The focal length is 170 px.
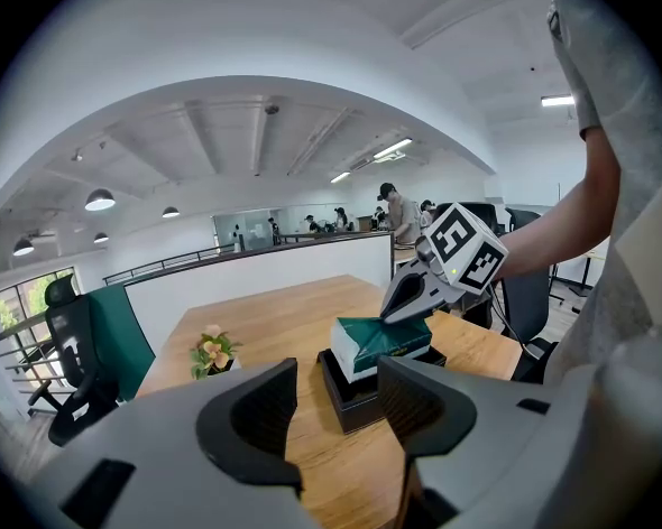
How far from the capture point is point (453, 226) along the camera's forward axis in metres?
0.170

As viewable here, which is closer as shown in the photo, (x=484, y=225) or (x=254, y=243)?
(x=484, y=225)

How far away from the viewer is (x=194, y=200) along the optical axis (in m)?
4.795

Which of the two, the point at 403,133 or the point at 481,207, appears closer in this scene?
the point at 481,207

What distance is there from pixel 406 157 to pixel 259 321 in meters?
4.983

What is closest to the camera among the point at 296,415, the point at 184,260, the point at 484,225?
the point at 484,225

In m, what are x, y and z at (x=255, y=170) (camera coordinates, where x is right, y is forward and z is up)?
(-2.533, 5.072, 3.160)

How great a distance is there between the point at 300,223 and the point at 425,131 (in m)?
4.946

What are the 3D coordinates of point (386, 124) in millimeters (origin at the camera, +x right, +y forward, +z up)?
(1285, 3285, 3323)

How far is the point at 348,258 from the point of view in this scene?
117.0 centimetres

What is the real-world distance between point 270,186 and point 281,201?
0.664 meters

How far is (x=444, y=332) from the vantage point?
435 millimetres

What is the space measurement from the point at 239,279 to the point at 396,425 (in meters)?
0.993

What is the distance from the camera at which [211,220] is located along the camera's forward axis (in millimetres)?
5299

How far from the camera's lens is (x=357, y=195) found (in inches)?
250.00

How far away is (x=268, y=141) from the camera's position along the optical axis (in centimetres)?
386.2

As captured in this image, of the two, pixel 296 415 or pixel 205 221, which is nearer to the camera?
pixel 296 415

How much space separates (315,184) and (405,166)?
121.89 inches

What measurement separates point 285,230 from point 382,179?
148.76 inches

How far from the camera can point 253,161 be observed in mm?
4609

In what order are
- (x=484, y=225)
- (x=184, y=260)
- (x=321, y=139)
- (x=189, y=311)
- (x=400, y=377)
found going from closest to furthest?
1. (x=400, y=377)
2. (x=484, y=225)
3. (x=189, y=311)
4. (x=321, y=139)
5. (x=184, y=260)

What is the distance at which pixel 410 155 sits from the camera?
12.496 ft

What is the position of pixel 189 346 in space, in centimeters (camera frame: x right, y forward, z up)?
(-49.7, 45.3, -28.1)
